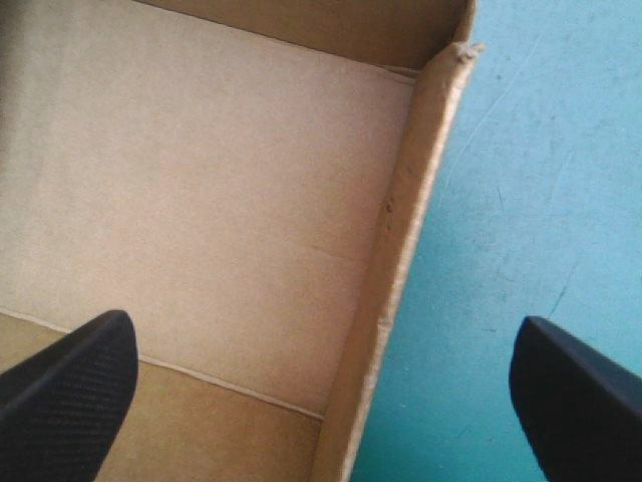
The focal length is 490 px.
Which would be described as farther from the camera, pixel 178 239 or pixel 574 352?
pixel 178 239

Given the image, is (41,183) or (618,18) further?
(41,183)

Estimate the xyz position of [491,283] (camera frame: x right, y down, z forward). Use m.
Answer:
(0.083, 0.032, 0.241)

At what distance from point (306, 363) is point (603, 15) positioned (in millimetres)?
215

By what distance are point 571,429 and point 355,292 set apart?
6.06 inches

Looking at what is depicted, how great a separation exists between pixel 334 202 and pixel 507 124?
0.089m

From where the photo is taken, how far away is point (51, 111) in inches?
10.13

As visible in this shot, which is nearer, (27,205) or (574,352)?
(574,352)

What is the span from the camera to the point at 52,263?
26.5 cm

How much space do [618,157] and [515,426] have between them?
13.8 cm

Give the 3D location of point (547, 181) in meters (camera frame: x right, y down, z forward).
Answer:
(0.106, -0.017, 0.234)

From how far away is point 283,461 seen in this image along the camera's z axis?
0.750 feet

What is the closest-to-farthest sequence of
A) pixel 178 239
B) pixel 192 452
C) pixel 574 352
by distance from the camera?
pixel 574 352 < pixel 192 452 < pixel 178 239

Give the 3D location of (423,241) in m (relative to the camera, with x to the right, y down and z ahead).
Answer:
(0.051, 0.012, 0.243)

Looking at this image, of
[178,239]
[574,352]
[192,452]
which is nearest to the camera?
[574,352]

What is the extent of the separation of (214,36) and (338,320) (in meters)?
0.154

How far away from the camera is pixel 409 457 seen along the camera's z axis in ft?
0.835

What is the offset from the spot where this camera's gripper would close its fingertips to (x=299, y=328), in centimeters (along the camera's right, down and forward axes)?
(-1.2, 2.5, 13.1)

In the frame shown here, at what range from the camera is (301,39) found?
233 mm

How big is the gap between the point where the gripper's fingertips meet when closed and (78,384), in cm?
5.4

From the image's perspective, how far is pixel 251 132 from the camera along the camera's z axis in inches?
9.70

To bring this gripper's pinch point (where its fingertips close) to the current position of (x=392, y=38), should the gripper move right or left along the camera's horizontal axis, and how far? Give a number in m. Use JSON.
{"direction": "right", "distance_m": 0.028}

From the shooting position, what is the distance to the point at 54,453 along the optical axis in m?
0.088

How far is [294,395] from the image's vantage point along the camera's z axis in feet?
0.842

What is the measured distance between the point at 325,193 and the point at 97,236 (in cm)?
12.2

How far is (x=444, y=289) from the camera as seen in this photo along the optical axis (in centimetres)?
24.4

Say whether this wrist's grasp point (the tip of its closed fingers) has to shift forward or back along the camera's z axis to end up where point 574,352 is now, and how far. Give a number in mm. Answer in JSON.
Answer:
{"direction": "back", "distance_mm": 23}
